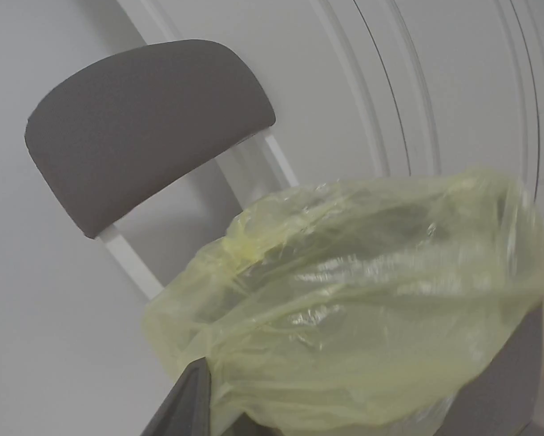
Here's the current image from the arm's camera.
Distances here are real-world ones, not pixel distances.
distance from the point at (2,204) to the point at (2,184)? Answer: They're about 3.9cm apart.
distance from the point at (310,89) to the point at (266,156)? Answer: They're about 15.9cm apart.
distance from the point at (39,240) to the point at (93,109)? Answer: They're about 27.9cm apart.
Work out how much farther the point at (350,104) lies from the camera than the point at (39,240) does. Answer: 16.1cm farther.
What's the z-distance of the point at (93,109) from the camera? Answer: 20.8cm, roughly.
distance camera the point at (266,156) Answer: Maybe 46.4cm.
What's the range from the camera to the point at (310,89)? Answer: It's about 43.2cm away.
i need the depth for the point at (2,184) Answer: The camera is 23.2cm from the point at (2,184).
